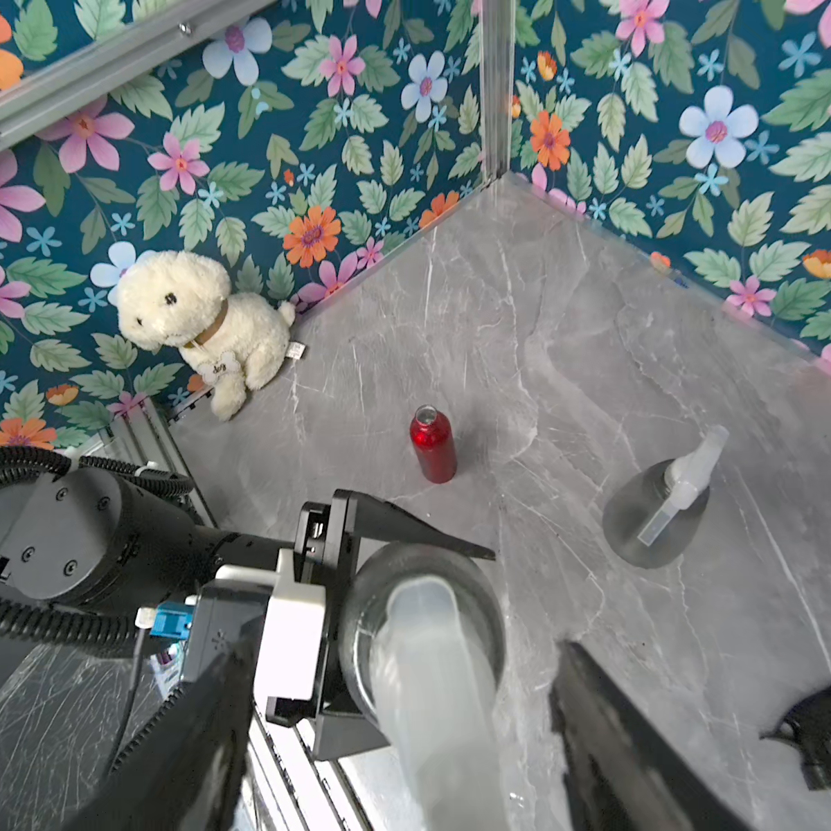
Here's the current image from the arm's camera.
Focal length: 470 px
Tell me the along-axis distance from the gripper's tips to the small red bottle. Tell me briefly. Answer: Roughly 0.38 m.
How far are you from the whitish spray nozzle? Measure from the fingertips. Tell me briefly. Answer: Approximately 0.36 m.
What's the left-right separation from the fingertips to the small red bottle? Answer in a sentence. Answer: My estimate is 0.05 m right.
